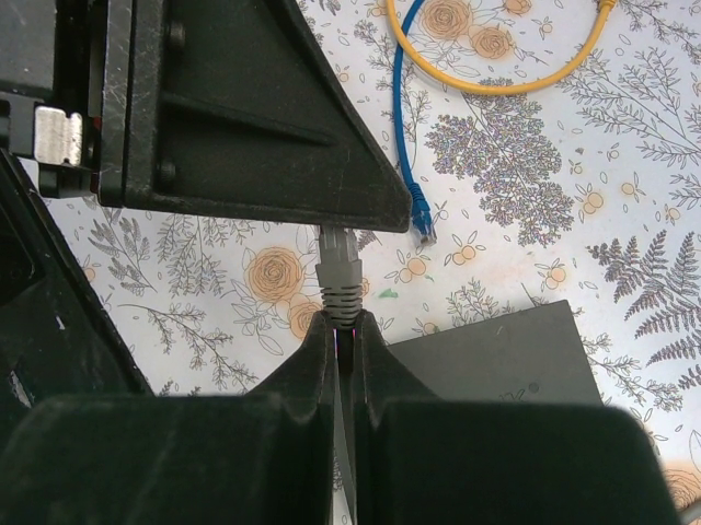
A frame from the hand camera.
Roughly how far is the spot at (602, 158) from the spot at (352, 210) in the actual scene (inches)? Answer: Looks like 10.1 inches.
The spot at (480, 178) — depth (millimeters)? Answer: Around 304 millimeters.
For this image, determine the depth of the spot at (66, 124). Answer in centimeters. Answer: That's 7.1 centimeters.
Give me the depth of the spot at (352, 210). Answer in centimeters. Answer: It's 12.6 centimeters away.
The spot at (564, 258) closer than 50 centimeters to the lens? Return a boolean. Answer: true
